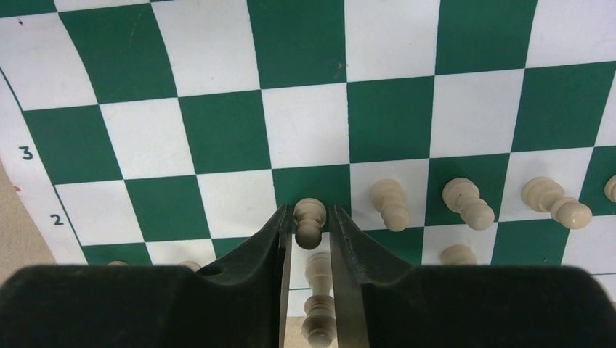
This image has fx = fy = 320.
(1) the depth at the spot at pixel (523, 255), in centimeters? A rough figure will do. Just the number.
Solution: 17
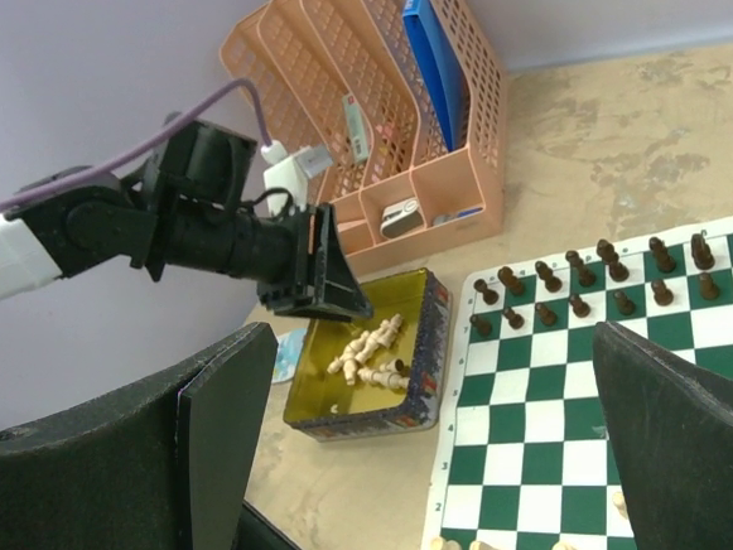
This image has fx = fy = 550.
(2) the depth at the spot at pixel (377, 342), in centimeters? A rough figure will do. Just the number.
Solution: 64
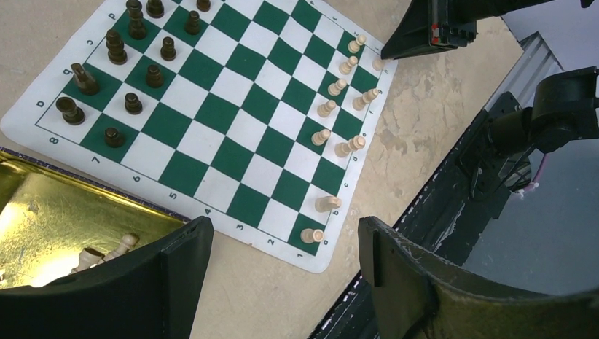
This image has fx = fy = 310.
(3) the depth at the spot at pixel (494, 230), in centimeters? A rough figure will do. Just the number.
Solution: 46
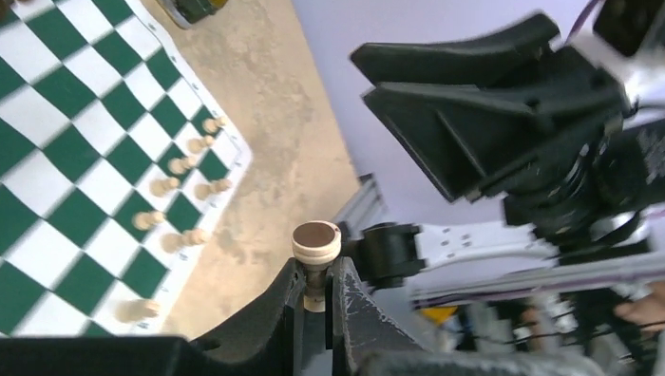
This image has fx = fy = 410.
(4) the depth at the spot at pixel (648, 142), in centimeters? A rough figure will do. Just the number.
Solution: 25
